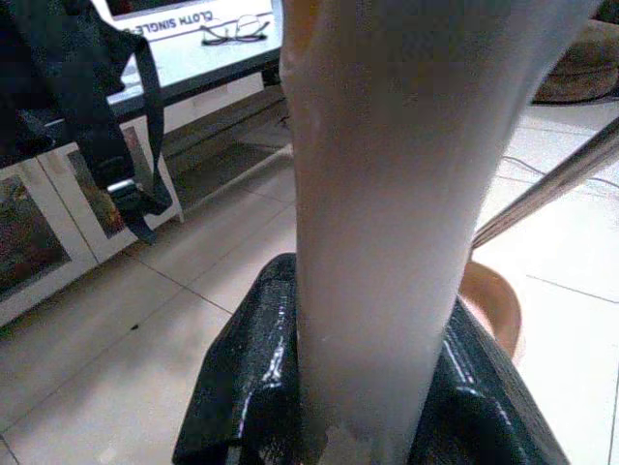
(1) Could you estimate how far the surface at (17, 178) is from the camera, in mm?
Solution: Looks like 976 mm.
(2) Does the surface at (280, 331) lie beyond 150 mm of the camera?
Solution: no
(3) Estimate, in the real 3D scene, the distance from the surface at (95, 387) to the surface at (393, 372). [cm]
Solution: The distance is about 105.6 cm.
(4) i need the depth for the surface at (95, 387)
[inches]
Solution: 35.9 in from the camera.
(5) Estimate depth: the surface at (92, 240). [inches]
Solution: It's roughly 46.0 in from the lens.
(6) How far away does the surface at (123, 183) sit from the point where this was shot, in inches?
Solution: The surface at (123, 183) sits about 17.3 in away.
